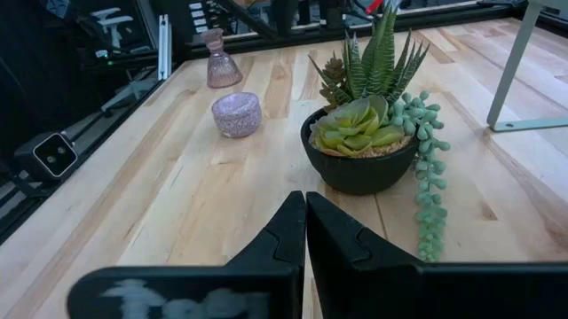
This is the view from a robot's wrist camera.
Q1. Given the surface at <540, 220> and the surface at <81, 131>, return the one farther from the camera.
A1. the surface at <81, 131>

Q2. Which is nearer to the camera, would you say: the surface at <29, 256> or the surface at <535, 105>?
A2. the surface at <29, 256>

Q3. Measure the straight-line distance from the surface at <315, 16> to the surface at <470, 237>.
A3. 60.4cm

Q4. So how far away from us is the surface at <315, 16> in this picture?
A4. 67.1cm

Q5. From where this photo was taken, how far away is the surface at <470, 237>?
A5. 21.4cm

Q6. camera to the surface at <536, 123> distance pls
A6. 30.6cm

